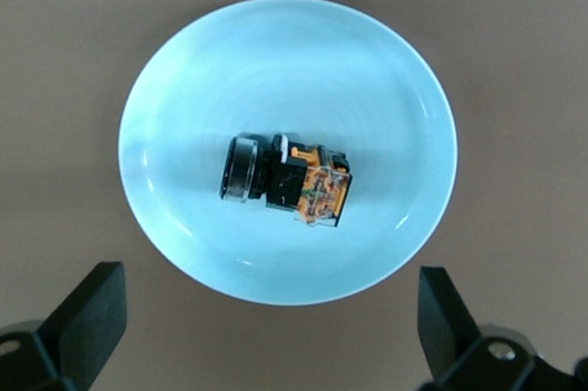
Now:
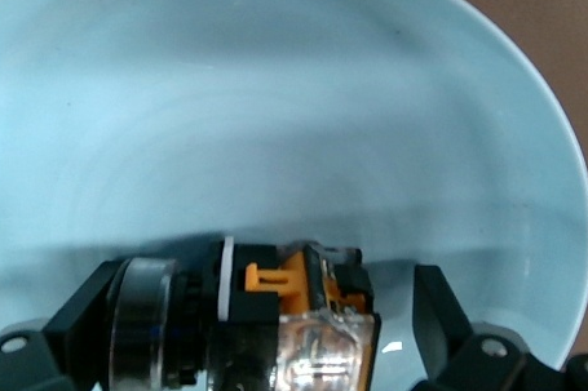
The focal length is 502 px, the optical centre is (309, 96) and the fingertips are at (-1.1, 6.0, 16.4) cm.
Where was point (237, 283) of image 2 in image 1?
[288, 152]
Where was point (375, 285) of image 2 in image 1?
[351, 166]
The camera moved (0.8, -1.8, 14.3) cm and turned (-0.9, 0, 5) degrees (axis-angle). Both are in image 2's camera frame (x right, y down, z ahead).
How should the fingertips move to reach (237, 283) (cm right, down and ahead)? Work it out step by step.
Match in image 1: (288, 152)
Lens distortion: small
Without the rotation = (288, 152) rotated by (0.9, 0, -5) degrees = (293, 146)
Disparity in y = 146 - 283 = -137 px
Pixels from centre = 146 - 96 = 50 px
Depth = (focal length * move down - pixels from centre * move ahead) / disparity = (502 * (-1.8) - 50 * 14.3) / (-137) = (-903.6 - 715) / (-137) = -1618.6 / (-137) = 11.8 cm
Right of the camera = (x - centre x) * depth / focal length = (237 - 309) * 11.8 / 502 = -1.7 cm
Down from the camera = (y - centre y) * depth / focal length = (283 - 96) * 11.8 / 502 = 4.4 cm
From the fingertips = (right, down, depth) - fingertips = (-1.7, 4.4, 11.8) - (-1.1, 6.0, 16.4) = (-0.6, -1.6, -4.6) cm
Between the fingers? no
